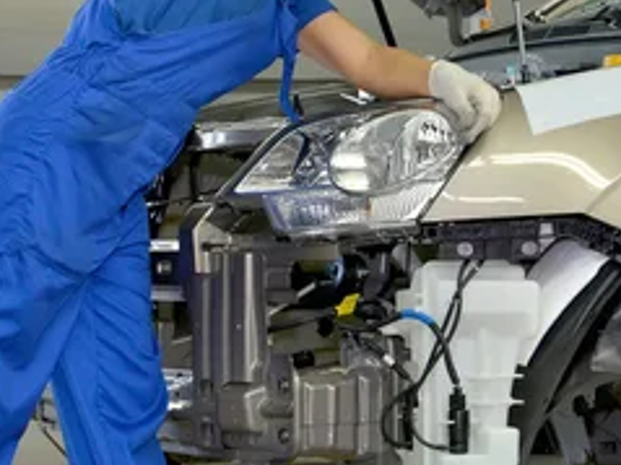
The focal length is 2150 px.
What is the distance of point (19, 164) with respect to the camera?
3.65 m

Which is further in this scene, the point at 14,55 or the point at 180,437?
the point at 14,55

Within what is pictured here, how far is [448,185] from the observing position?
11.9 ft

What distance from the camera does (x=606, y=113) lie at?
12.2 ft

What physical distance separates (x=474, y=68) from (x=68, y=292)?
47.4 inches

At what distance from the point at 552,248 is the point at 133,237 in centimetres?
73

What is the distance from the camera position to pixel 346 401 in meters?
3.68

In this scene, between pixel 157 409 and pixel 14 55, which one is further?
pixel 14 55

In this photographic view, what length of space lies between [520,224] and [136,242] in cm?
67

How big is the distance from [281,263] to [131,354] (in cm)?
33

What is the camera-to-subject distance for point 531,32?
465 centimetres

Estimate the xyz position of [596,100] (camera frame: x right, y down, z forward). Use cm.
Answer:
(50, -23, 374)

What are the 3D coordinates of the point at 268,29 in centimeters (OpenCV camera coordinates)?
(-7, -36, 379)

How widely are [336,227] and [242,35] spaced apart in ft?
1.25

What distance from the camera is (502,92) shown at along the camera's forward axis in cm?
378

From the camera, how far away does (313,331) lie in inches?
152

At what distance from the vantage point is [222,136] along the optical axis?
4.01 m

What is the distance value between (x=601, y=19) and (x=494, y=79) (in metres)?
0.51

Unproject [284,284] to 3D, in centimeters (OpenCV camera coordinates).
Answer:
(-5, 9, 385)

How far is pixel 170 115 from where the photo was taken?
3.72 meters
